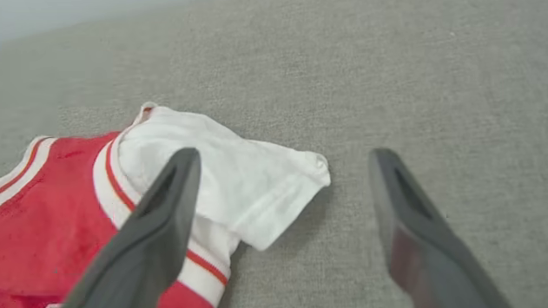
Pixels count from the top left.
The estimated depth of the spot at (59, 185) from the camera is 24.0 centimetres.
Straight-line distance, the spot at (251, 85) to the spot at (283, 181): 10.7 centimetres.
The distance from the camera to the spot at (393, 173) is 9.7 centimetres.
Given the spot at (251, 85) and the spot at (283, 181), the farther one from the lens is the spot at (251, 85).
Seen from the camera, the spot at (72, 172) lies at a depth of 24.3 centimetres.
